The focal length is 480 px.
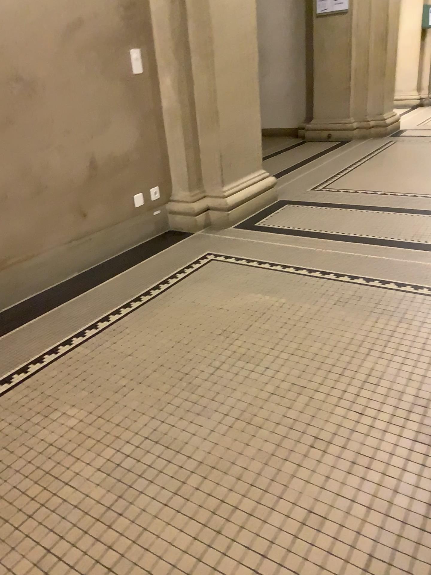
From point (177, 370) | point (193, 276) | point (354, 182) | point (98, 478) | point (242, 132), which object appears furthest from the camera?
point (354, 182)

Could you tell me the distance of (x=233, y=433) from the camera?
1.56 m

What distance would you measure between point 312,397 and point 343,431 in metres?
0.19

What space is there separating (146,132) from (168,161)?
0.31 m

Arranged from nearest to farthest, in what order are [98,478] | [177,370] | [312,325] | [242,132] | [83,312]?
[98,478] < [177,370] < [312,325] < [83,312] < [242,132]

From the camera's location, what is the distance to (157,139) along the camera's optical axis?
3.40 m

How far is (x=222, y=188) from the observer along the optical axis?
3.65 meters

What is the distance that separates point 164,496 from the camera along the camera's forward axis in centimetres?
135

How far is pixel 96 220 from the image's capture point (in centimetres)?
305

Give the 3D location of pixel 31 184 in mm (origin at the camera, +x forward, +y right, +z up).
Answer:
(2631, -1010, 535)

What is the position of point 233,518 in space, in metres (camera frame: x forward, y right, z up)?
(1.27, 0.05, -0.63)

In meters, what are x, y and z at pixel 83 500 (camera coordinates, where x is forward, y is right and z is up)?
(1.37, -0.38, -0.63)

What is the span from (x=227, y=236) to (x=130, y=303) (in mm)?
1102

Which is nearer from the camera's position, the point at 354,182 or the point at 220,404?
the point at 220,404

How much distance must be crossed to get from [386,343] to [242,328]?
618 millimetres

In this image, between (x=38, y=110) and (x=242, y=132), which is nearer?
(x=38, y=110)

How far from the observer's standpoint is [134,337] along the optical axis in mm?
2188

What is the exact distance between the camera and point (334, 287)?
2471 millimetres

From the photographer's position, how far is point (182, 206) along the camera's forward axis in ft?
11.6

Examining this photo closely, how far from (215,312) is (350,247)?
111 centimetres

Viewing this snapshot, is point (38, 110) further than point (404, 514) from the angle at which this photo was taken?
Yes

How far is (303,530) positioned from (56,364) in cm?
125

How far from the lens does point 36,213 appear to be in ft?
8.79
